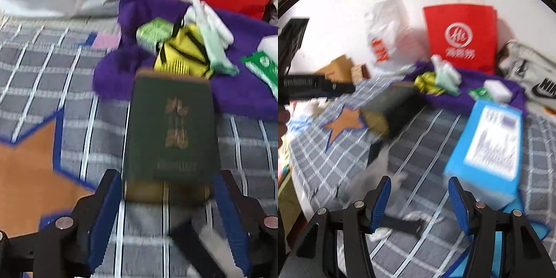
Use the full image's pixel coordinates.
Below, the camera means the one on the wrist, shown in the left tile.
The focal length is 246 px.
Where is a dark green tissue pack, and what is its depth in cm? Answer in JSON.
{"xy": [171, 134], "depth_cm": 20.1}
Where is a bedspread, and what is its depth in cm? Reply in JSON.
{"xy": [13, 92], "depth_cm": 26.5}
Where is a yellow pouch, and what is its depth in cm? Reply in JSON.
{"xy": [182, 54], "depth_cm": 31.3}
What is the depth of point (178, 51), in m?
0.308
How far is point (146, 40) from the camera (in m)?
0.332
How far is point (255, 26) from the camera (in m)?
0.409
